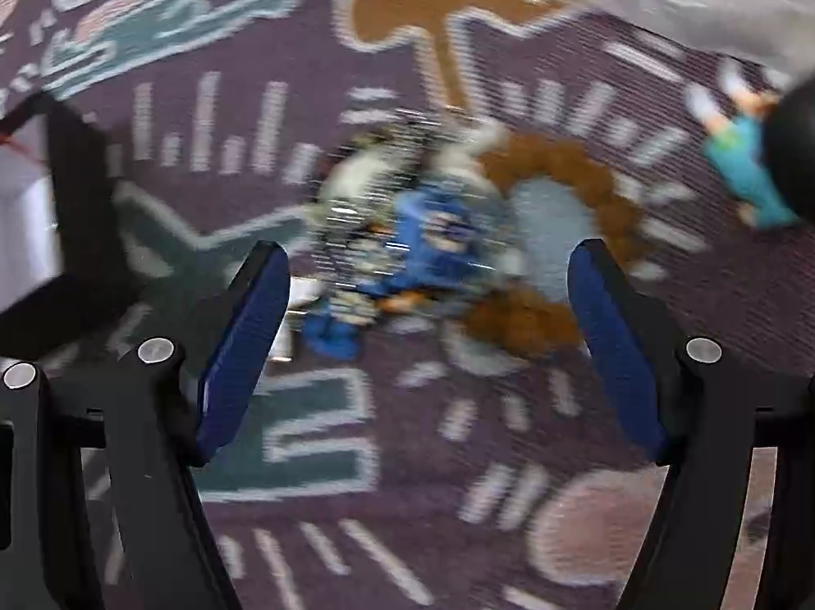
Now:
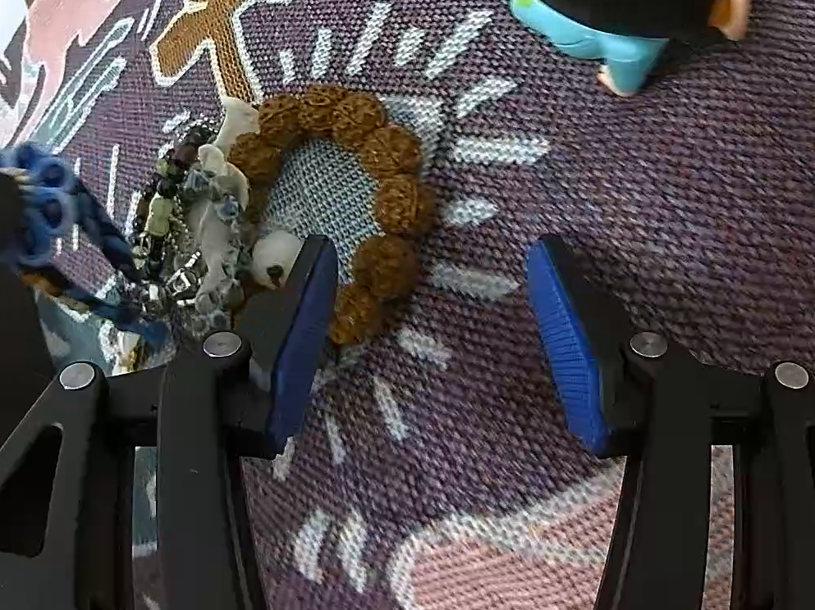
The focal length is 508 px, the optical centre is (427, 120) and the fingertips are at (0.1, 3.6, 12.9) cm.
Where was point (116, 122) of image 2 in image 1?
[282, 58]
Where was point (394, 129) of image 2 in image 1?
[620, 199]
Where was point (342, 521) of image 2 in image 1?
[523, 472]
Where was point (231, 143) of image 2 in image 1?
[475, 155]
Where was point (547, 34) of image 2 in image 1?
[730, 175]
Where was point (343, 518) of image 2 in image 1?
[524, 470]
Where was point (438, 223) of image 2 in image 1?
[627, 272]
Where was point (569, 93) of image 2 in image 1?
[724, 216]
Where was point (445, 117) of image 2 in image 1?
[643, 199]
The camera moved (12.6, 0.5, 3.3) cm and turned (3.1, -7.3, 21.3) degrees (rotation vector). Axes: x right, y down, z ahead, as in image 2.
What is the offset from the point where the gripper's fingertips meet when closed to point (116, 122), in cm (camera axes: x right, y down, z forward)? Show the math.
In image 1: (282, 58)
Lens distortion: too large to triangulate
Estimated depth ≈ 25.0 cm
Right of the camera ≈ -17.7 cm
Down from the camera ≈ 0.1 cm
Offset = (right, down, depth) - fingertips = (-17.7, 0.1, 25.0) - (0.1, 3.6, 12.9) = (-17.8, -3.5, 12.1) cm
Between the fingers? no
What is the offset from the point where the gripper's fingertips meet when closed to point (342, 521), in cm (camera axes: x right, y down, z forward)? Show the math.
In image 1: (523, 472)
Lens distortion: too large to triangulate
Estimated depth ≈ 10.9 cm
Right of the camera ≈ -2.4 cm
Down from the camera ≈ 11.4 cm
Offset = (right, down, depth) - fingertips = (-2.4, 11.4, 10.9) - (0.1, 3.6, 12.9) = (-2.5, 7.8, -2.0) cm
Between the fingers? no
